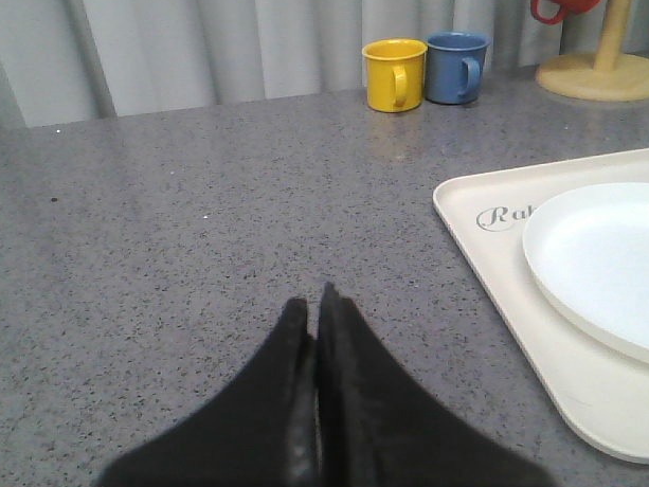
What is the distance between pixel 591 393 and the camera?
0.287 metres

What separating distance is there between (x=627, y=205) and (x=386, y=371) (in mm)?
391

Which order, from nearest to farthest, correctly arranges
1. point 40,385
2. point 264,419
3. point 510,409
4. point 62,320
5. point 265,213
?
1. point 264,419
2. point 510,409
3. point 40,385
4. point 62,320
5. point 265,213

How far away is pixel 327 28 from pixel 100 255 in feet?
1.379

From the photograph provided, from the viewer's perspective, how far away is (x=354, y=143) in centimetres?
56.4

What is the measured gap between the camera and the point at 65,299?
1.271ft

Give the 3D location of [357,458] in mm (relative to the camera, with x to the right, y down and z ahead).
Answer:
(4, 28, 71)

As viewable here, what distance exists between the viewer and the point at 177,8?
0.613m

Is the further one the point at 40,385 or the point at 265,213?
the point at 265,213

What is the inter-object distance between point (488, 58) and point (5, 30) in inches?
23.93

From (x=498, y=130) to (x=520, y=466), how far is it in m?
0.546

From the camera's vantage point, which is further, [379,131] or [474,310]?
[379,131]

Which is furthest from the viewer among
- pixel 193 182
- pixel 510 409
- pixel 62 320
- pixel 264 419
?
pixel 193 182

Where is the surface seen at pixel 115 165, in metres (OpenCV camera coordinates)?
(-0.227, -0.085, 0.563)

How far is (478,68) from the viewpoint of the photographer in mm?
583

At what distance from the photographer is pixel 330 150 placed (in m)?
0.554

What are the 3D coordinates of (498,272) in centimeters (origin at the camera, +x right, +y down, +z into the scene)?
(12.3, 2.0, 37.0)

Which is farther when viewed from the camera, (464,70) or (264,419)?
(464,70)

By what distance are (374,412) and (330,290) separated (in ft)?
0.157

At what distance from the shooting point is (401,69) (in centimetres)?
58.1

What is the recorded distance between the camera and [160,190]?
511 mm

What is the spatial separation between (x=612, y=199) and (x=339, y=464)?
400 millimetres

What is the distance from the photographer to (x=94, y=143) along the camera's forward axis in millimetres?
615
